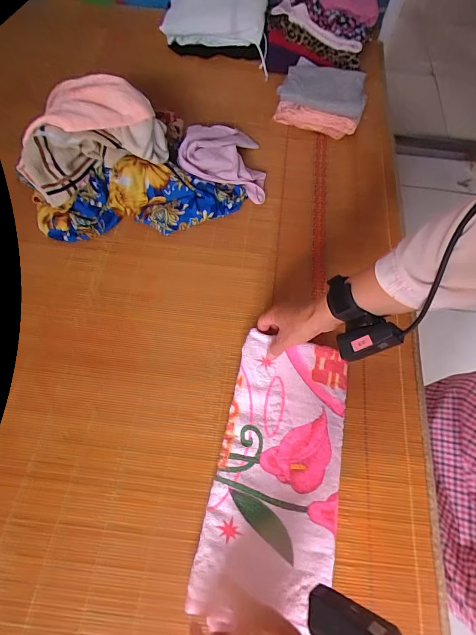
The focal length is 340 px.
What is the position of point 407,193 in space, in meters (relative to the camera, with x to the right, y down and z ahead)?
(0.808, -0.590, 1.624)

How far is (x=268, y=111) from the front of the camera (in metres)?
0.904

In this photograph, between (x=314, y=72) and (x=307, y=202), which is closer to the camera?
(x=307, y=202)

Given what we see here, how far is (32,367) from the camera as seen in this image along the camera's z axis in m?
0.535

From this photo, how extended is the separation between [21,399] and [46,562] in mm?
218

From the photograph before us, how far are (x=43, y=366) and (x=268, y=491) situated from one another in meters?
0.388

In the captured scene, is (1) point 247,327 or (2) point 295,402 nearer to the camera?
(2) point 295,402

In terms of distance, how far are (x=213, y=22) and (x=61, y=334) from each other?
31.32 inches

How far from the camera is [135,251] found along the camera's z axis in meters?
0.629

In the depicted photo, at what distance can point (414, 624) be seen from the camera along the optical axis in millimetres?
420

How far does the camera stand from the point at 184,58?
0.855m

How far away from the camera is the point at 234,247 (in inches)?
25.23

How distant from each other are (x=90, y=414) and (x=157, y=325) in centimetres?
16.8

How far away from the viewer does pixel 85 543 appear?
17.21 inches

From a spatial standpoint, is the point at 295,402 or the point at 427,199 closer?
the point at 295,402

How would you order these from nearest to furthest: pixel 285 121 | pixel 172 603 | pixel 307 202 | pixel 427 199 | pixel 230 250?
pixel 172 603
pixel 230 250
pixel 307 202
pixel 285 121
pixel 427 199

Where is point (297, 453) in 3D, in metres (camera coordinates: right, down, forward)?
(0.082, 0.186, 0.468)

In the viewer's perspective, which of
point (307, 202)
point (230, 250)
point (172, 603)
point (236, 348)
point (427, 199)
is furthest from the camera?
point (427, 199)

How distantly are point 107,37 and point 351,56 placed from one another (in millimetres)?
611

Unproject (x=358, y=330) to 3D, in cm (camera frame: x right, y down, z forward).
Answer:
(14.0, 1.5, 39.6)

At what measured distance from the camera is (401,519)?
1.532ft

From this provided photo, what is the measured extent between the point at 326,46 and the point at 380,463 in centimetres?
91.8

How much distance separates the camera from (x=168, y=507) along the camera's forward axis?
18.05 inches
